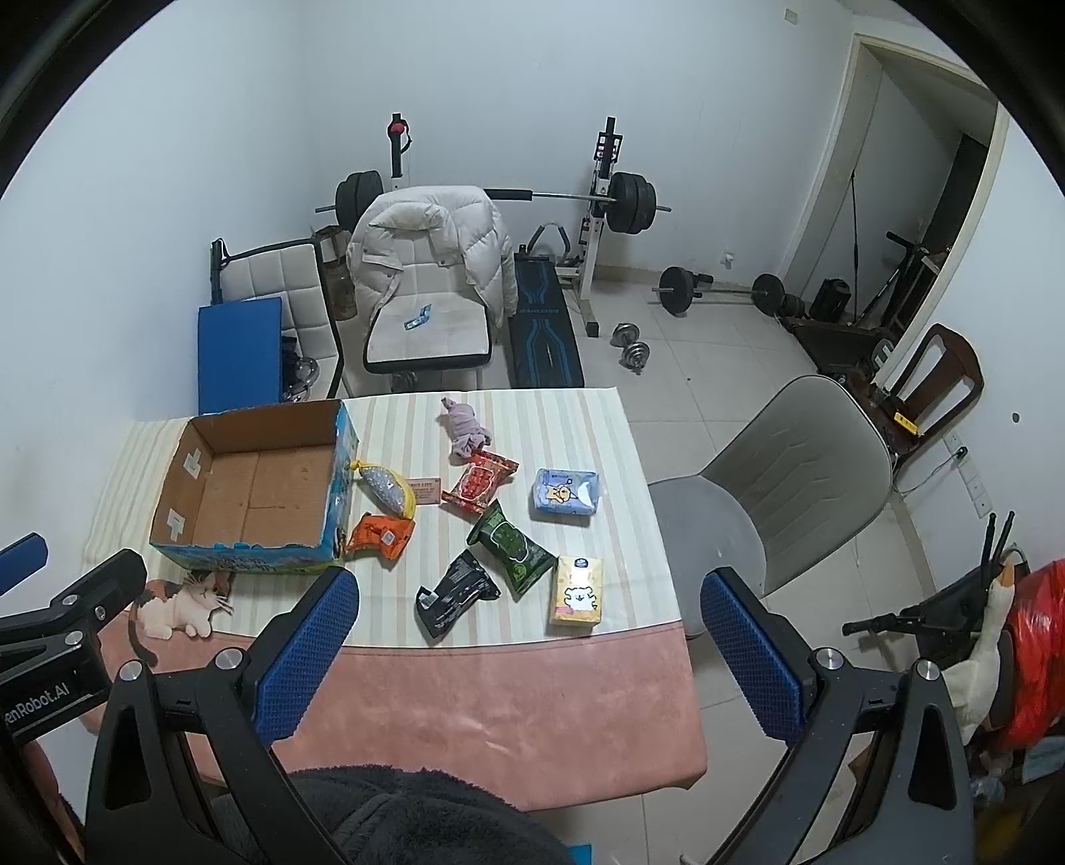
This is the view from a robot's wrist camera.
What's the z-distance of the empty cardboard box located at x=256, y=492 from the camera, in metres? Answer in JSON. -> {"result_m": 0.605}
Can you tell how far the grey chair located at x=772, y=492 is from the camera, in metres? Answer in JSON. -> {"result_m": 0.900}
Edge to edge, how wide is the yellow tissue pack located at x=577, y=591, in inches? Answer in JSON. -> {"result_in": 2.6}
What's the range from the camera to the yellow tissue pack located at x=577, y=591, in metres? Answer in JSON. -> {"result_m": 0.525}
